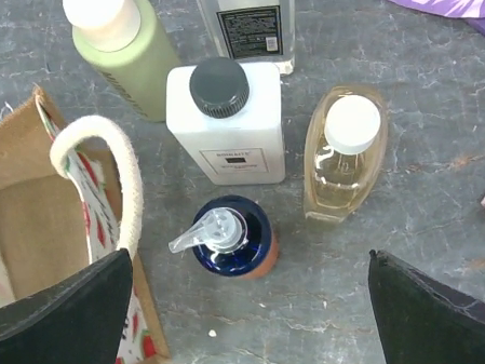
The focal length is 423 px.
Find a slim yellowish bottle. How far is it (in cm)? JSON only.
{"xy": [343, 152], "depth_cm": 25.0}
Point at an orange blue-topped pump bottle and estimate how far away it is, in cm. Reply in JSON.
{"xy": [233, 240], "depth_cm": 25.6}
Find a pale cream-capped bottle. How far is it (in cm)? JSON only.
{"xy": [114, 38], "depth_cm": 31.1}
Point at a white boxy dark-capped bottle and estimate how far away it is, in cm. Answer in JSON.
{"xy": [224, 119], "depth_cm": 26.6}
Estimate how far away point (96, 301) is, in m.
0.117
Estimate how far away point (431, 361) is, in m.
0.099
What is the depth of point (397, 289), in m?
0.121
